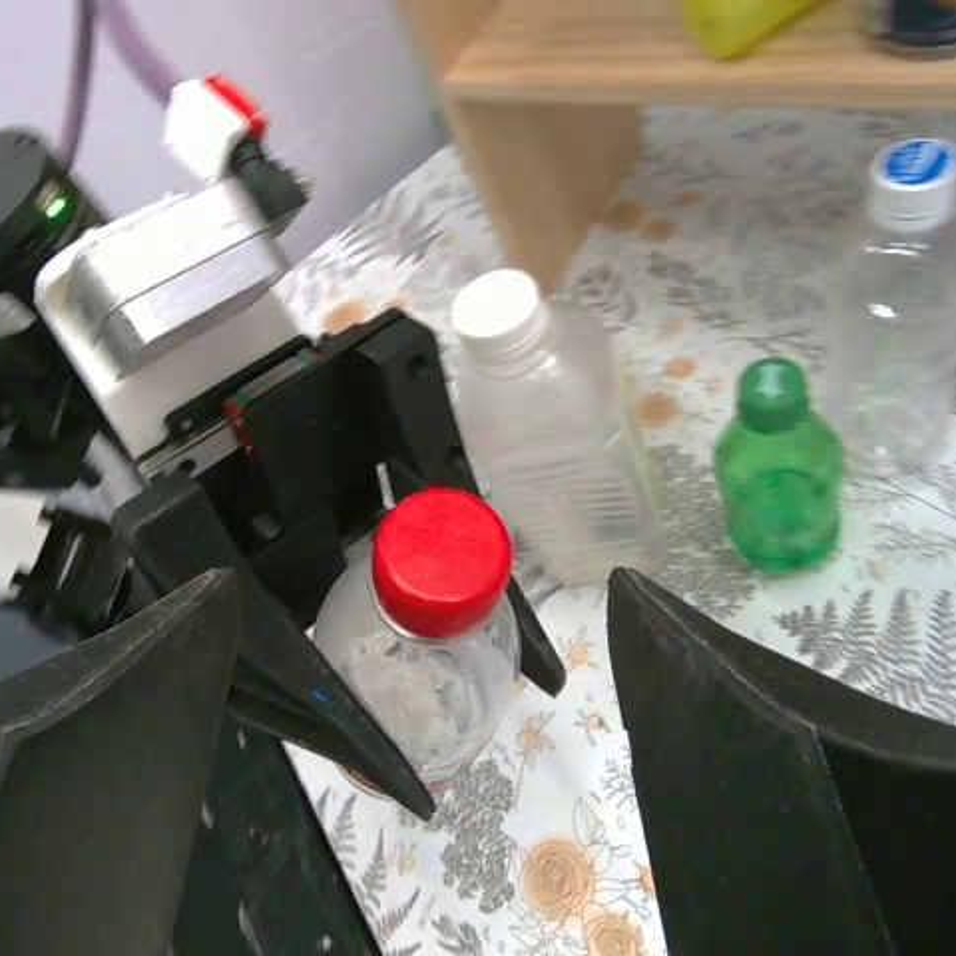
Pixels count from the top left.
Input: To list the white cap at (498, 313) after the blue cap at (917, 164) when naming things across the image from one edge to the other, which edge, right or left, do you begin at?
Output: right
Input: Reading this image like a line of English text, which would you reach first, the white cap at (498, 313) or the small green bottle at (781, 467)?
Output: the white cap
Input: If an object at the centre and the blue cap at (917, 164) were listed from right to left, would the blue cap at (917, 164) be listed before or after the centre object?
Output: before
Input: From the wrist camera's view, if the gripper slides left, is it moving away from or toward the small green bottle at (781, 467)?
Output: away from
